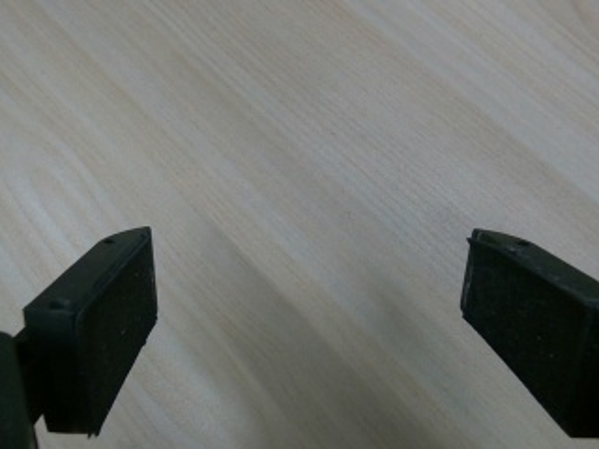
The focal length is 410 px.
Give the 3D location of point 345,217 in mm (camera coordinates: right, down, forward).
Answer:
(15, -2, 135)

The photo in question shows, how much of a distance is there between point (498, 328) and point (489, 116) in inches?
3.30

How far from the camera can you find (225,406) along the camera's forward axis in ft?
0.401

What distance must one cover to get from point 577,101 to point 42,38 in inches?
7.70

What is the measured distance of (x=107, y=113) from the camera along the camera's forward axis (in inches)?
5.64

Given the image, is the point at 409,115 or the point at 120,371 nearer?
the point at 120,371

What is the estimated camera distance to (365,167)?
13.8 cm

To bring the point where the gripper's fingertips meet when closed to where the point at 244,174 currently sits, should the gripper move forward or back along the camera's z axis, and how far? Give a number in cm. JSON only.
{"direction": "forward", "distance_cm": 2.5}

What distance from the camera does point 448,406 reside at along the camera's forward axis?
0.122 m

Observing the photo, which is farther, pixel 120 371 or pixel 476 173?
pixel 476 173

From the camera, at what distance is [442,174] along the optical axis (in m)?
0.138

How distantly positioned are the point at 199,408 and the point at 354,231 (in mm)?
74

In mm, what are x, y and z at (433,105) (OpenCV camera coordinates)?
(46, -41, 143)

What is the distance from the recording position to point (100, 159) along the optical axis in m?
0.139

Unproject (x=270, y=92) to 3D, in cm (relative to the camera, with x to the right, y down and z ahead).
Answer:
(-1.1, -4.7, 14.5)

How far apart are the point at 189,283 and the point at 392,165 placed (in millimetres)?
78

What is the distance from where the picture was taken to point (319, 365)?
12.5cm

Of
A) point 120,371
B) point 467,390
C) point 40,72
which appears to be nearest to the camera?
point 120,371

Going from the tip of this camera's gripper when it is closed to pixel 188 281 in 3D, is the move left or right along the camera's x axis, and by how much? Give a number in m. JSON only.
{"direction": "left", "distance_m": 0.038}

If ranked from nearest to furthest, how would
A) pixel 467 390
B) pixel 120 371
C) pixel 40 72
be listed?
pixel 120 371, pixel 467 390, pixel 40 72

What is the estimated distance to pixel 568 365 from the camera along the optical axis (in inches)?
2.74

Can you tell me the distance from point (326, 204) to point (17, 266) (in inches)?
4.21

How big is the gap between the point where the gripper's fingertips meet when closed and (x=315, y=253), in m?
0.020

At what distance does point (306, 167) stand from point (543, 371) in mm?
88

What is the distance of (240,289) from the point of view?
130 mm

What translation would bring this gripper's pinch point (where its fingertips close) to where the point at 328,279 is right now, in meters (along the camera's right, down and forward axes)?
(0.008, 0.009, 0.018)
